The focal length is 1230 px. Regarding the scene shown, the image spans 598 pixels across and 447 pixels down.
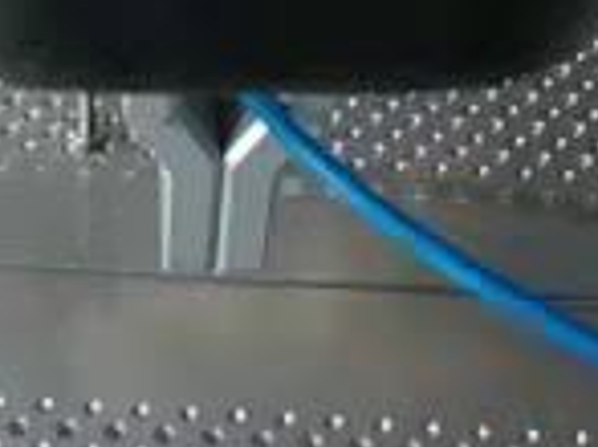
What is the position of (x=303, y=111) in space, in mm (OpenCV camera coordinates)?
(2, -56, 624)

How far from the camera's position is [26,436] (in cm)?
49.8

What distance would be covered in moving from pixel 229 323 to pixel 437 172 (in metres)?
0.14

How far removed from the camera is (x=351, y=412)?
0.53 metres

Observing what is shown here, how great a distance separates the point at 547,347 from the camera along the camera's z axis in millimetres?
562

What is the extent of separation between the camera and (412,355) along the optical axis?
54.8 cm

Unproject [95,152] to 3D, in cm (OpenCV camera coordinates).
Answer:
(-9.8, -3.4, 59.0)

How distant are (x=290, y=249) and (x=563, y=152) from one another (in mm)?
152

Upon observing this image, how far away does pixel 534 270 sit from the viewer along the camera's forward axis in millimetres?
586

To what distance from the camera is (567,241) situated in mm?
598

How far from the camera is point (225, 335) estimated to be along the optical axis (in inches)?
21.29

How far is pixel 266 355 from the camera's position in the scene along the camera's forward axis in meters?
0.54

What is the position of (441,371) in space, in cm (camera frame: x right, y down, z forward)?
(5.9, 6.3, 54.6)

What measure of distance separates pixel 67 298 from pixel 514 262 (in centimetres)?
20.4

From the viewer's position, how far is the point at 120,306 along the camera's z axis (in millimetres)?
541
